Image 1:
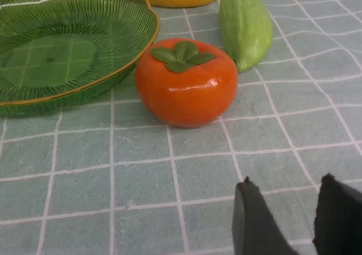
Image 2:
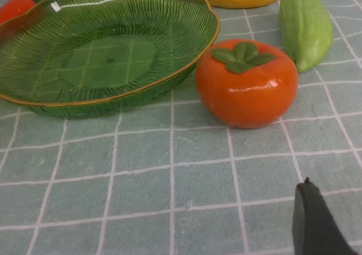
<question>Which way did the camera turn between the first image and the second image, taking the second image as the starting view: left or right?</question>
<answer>right</answer>
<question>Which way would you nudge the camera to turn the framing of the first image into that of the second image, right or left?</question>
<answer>left</answer>
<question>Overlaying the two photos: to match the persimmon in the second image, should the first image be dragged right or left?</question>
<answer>right</answer>
